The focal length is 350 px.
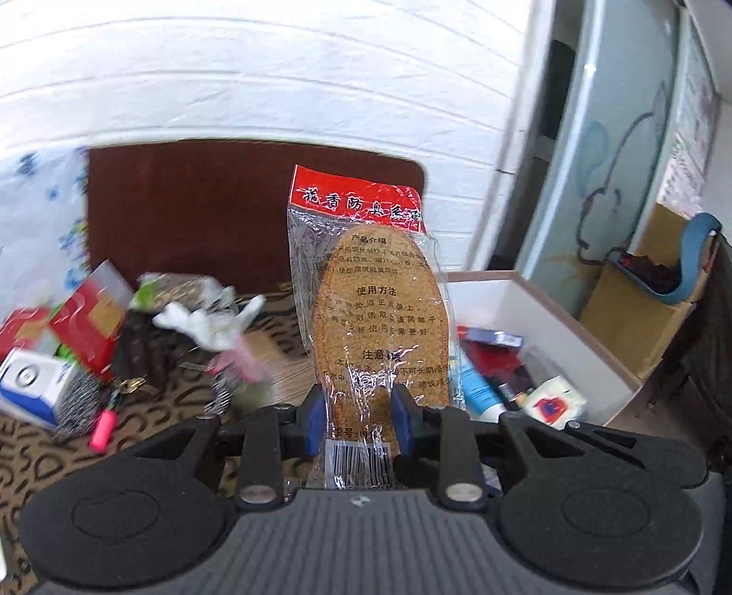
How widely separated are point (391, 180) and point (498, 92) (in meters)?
0.304

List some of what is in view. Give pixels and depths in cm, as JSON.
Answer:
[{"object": "red header", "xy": [356, 199], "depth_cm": 21.1}, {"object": "white painted brick wall", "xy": [253, 79], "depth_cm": 37.6}, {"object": "white open-topped cardboard box", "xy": [548, 309], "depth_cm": 44.3}]

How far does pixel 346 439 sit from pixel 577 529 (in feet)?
0.354

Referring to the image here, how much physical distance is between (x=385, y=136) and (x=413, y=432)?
505 millimetres

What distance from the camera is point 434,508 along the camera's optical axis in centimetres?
5.5

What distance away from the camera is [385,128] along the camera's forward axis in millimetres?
500

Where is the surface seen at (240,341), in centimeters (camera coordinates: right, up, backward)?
(-14.3, -4.9, -37.9)

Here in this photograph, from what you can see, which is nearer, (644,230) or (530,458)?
(530,458)

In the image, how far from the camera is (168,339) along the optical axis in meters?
0.351

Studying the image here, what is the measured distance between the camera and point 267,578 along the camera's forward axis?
37 millimetres

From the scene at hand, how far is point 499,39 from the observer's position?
1.567ft

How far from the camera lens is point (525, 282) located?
1.569ft

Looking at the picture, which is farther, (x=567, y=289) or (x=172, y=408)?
(x=567, y=289)

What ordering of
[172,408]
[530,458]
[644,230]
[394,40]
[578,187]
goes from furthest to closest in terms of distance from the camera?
1. [644,230]
2. [578,187]
3. [394,40]
4. [172,408]
5. [530,458]

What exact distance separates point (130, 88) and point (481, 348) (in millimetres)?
580

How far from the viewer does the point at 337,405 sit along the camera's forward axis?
14.4 centimetres

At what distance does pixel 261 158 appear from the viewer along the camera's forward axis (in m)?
0.406

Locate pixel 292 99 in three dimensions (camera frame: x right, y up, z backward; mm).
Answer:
(-99, 271, -414)
